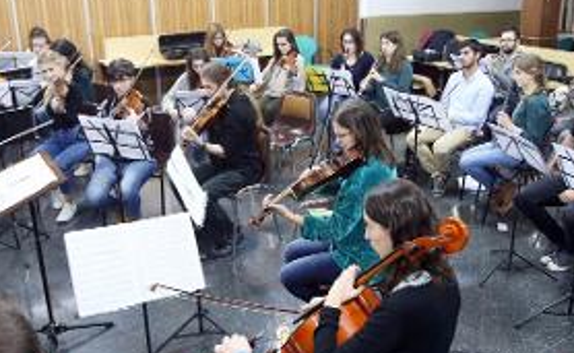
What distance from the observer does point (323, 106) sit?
301 inches

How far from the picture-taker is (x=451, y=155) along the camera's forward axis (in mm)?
5708

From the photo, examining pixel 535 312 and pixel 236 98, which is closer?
pixel 535 312

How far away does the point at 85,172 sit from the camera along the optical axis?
6334 millimetres

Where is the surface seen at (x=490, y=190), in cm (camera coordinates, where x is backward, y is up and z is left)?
(-519, -12, -166)

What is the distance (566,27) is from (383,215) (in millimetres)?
11843

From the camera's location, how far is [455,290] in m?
1.87

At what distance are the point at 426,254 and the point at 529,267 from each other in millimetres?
2736

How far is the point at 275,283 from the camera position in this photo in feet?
13.7

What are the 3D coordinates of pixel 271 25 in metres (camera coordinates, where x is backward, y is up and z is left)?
(-10.01, 2.26, 0.21)

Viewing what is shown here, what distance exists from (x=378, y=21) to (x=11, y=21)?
18.3 feet

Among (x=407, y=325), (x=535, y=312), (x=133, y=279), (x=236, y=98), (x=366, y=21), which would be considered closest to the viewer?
(x=407, y=325)

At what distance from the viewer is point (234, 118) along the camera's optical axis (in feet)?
14.5

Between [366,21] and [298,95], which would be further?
[366,21]

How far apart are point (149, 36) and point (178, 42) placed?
2.71ft

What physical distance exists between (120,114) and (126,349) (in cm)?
195

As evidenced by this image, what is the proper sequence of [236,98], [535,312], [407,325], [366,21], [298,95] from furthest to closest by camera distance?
[366,21], [298,95], [236,98], [535,312], [407,325]

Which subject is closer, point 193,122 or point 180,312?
point 180,312

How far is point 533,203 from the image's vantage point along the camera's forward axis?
4283 millimetres

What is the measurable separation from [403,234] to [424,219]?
79 millimetres

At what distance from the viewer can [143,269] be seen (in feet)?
8.43

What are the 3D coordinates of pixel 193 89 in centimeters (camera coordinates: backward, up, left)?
(-566, 73, 79)

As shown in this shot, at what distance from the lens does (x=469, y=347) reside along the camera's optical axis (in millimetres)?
3411
